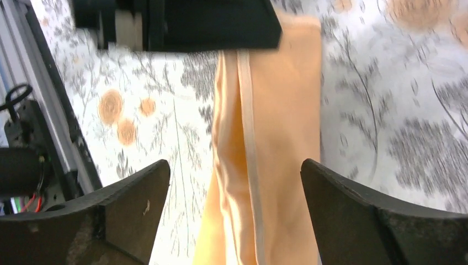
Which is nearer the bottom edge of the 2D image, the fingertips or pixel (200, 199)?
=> pixel (200, 199)
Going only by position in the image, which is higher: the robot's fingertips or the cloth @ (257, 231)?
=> the robot's fingertips
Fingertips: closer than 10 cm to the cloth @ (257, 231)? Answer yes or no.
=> yes
